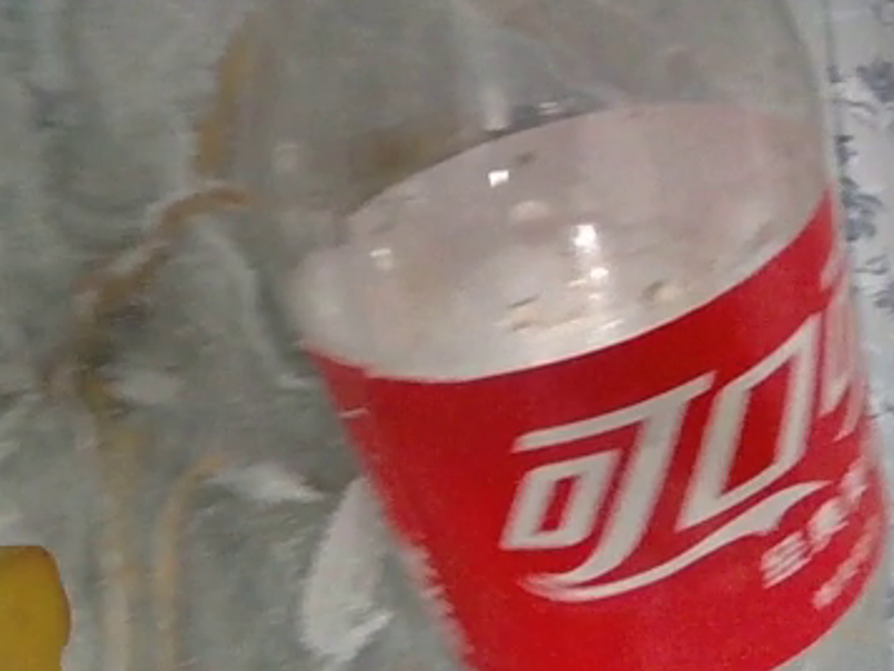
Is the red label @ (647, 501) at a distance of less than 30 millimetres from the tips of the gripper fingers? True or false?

true

